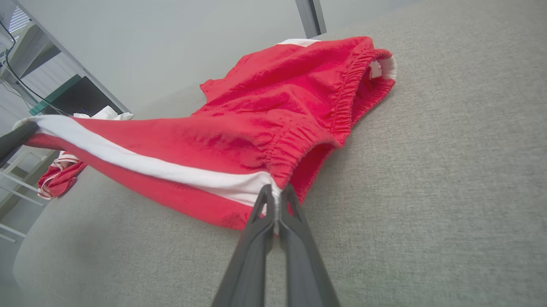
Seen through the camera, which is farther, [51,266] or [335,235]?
[51,266]

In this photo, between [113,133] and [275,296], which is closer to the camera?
[275,296]

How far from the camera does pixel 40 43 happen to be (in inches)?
40.65

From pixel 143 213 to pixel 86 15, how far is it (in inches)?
37.41

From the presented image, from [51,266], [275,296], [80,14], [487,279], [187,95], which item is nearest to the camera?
[487,279]

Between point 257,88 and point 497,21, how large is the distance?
0.863ft

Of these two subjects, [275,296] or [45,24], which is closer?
[275,296]

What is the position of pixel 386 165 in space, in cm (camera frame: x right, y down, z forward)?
(8.5, -0.5, 15.6)

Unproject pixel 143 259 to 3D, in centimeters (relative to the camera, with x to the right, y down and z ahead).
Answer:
(-12.9, 8.8, 20.9)

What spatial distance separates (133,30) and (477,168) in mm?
1036

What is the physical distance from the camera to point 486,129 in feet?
0.456

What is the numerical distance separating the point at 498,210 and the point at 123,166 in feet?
0.836

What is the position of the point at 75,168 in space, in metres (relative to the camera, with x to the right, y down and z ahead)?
(-0.418, -0.006, 0.436)

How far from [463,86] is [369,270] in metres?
0.168

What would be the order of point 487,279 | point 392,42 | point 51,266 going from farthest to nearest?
1. point 51,266
2. point 392,42
3. point 487,279

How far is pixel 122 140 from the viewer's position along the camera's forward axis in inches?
7.19

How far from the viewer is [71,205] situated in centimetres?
36.4

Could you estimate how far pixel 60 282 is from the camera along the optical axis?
0.255m

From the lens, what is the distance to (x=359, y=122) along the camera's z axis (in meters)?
0.188

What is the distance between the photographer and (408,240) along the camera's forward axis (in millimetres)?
125

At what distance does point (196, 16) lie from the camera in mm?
683

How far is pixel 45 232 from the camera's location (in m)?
0.361

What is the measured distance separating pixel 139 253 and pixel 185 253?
65mm
